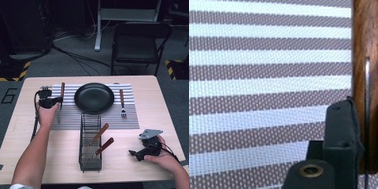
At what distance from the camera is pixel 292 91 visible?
7.40 inches

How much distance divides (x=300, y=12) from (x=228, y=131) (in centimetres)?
11.1

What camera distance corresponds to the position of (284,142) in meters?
0.168

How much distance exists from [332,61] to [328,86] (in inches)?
0.90

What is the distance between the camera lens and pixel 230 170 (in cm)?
15.6

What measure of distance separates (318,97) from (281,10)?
0.078 metres

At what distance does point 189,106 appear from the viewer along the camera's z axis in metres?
0.174

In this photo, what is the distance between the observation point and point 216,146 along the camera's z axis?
16.2 centimetres

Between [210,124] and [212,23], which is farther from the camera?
[212,23]

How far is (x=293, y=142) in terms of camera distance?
0.169 m

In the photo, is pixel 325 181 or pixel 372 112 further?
pixel 372 112

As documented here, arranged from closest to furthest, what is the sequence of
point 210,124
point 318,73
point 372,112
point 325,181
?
point 325,181 < point 372,112 < point 210,124 < point 318,73

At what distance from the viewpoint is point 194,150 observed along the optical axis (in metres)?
0.160

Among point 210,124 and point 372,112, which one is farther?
point 210,124

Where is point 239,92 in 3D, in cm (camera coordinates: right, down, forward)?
(-2.5, -0.1, 18.2)

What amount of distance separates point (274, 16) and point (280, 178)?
0.120 m

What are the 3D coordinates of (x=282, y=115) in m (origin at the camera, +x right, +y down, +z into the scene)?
(0.000, 0.013, 0.178)

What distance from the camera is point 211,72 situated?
0.187 meters

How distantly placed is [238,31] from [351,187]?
155 millimetres

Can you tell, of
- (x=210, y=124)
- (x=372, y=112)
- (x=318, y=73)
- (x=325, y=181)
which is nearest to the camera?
(x=325, y=181)

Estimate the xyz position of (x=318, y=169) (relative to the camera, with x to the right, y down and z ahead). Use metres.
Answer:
(0.009, 0.019, 0.072)

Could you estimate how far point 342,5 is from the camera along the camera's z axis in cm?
24.1

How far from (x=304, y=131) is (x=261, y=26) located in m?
0.084
